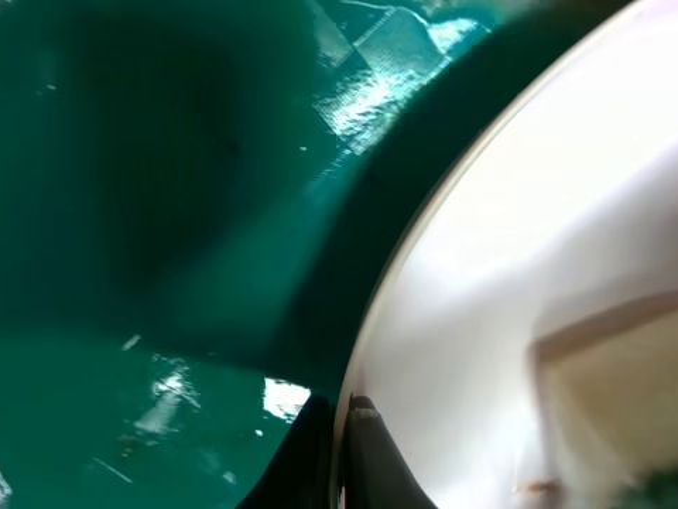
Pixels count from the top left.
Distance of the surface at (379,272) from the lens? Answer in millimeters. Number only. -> 95
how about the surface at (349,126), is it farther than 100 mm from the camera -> no
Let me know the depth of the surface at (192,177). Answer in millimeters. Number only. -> 84
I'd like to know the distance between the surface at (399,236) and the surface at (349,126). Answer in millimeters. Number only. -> 24
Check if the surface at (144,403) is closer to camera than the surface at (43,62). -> no
